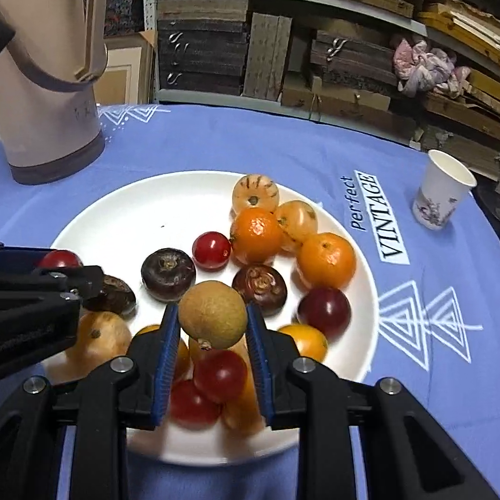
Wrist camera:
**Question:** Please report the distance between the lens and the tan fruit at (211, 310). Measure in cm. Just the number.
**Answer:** 10

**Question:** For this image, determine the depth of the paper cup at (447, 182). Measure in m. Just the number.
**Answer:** 0.25

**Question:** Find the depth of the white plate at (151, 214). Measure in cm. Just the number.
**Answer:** 28

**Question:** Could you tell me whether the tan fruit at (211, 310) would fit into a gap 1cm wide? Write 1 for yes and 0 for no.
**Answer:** 0

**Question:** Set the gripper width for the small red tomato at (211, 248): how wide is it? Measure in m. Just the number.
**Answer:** 0.03

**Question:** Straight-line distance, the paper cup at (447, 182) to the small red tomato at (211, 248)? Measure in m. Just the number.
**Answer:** 0.28

